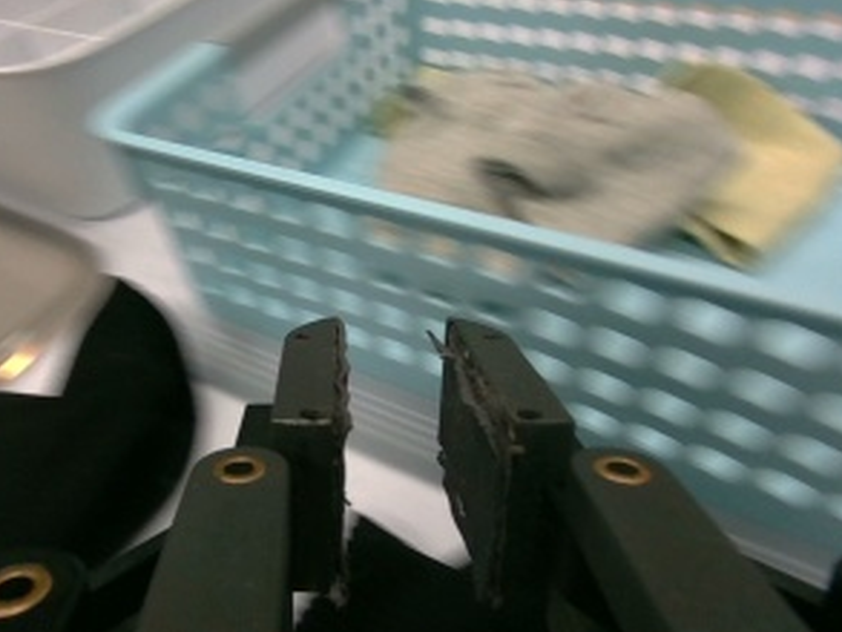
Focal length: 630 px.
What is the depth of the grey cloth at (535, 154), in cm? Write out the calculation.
Physical size: about 12.8 cm
Opposite edges: (391, 140), (720, 174)
Apparent size = sqrt((720 - 391)^2 + (174 - 140)^2) = 331 px
Depth = focal length * physical size / apparent size = 630 * 12.8 / 331 = 24.4 cm
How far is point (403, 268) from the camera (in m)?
0.163
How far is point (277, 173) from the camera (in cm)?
16.0
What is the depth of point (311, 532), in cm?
7.9
